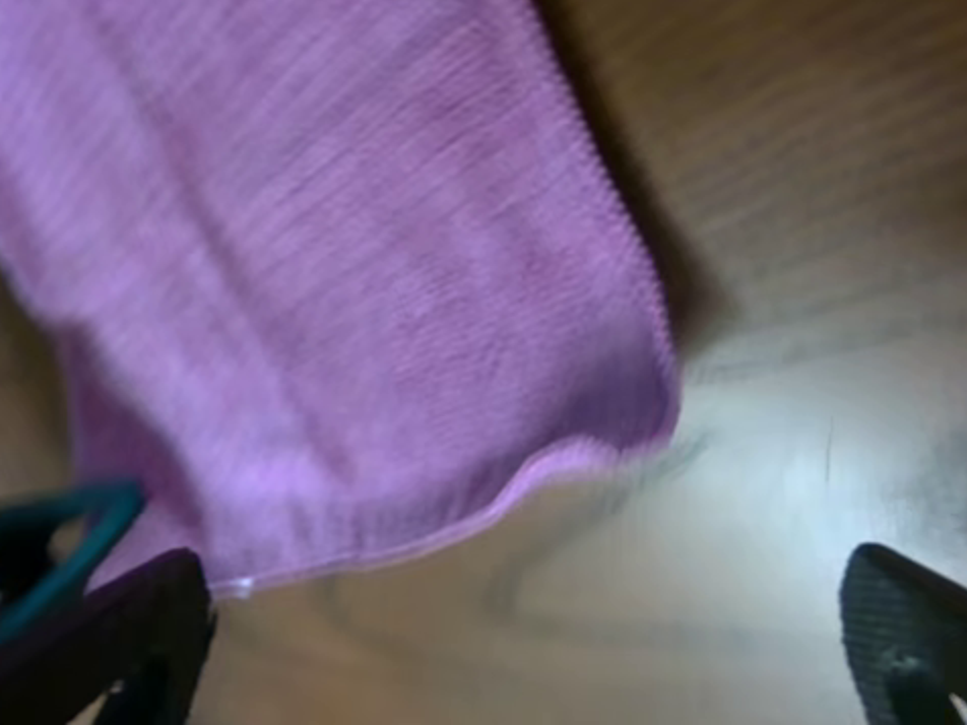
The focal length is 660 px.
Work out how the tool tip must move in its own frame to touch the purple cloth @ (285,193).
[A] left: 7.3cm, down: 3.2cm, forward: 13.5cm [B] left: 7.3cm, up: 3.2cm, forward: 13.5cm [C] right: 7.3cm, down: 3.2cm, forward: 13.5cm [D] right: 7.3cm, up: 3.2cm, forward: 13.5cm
B
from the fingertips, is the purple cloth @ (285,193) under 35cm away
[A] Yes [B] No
A
